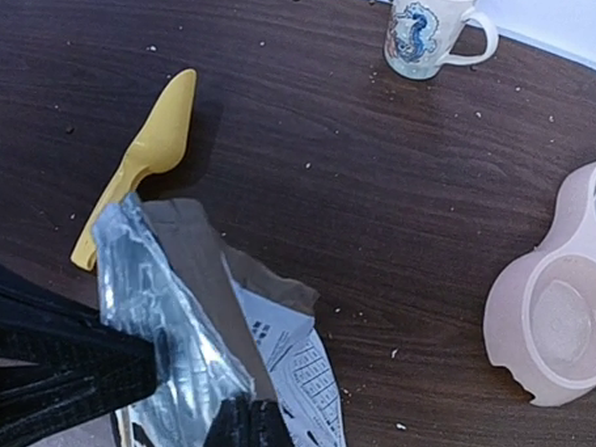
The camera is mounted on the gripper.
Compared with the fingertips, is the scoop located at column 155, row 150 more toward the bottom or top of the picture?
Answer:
The scoop located at column 155, row 150 is closer to the top edge than the fingertips.
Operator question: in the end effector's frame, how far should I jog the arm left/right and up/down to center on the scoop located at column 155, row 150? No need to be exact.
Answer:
Shift 86 millimetres left and 56 millimetres down.
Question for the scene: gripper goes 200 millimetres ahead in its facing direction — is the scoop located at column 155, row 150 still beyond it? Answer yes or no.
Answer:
Yes
